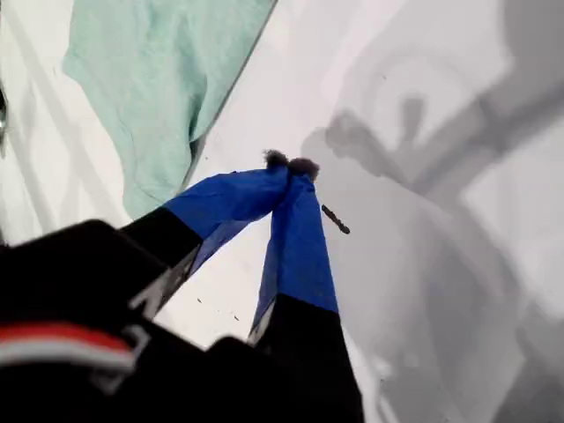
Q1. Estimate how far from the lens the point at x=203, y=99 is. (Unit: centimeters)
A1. 24.6

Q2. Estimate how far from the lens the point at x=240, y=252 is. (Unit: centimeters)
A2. 25.5

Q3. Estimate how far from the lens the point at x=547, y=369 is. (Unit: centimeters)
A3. 14.9

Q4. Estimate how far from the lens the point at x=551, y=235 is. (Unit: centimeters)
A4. 14.3

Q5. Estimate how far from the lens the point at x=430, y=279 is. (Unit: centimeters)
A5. 17.4

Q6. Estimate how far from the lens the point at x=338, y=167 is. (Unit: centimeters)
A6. 19.6

